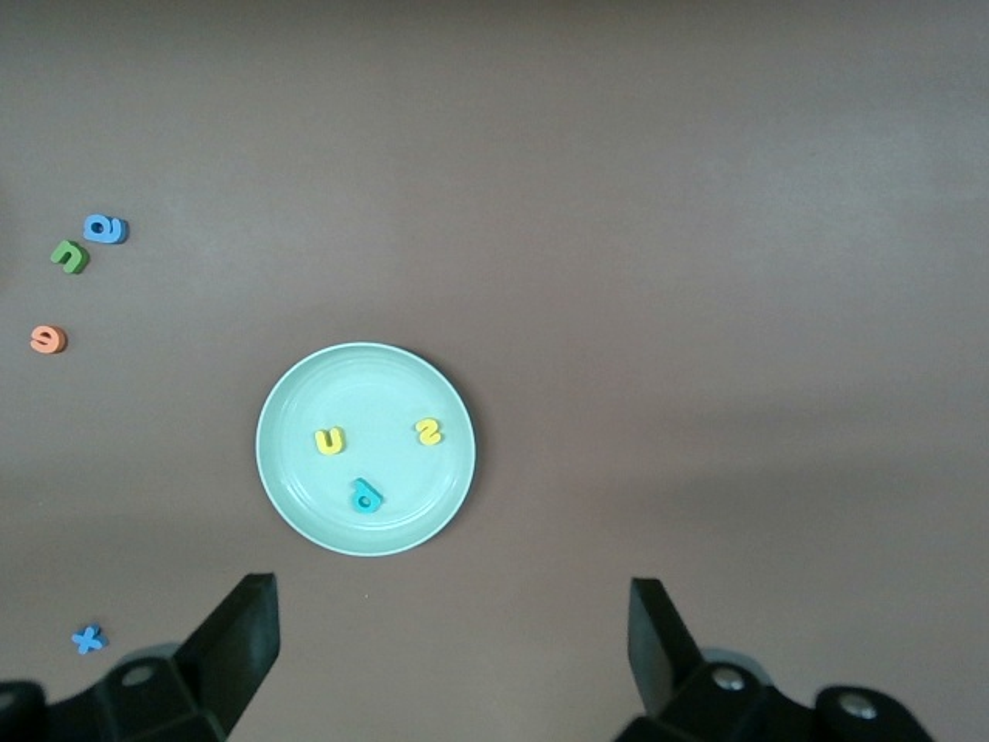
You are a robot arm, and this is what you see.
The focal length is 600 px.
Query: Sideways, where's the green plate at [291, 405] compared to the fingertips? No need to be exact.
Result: 7 inches to the left
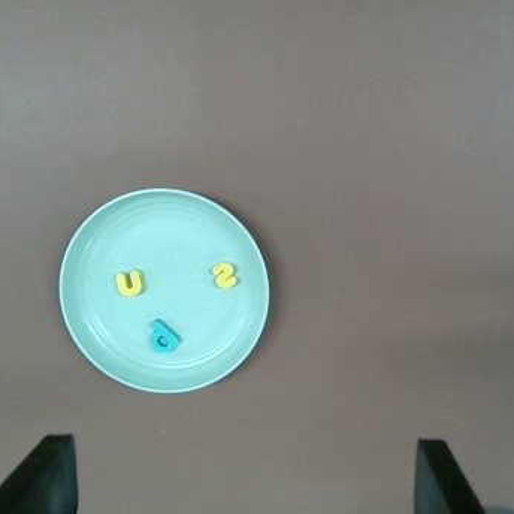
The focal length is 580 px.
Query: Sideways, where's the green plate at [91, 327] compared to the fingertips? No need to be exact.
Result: 7 inches to the left
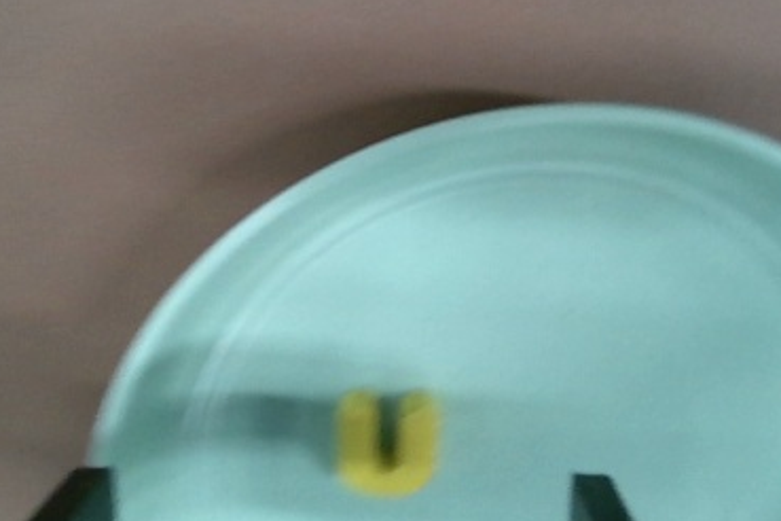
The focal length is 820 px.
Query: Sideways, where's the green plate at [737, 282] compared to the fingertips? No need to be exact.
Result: 3 inches to the right
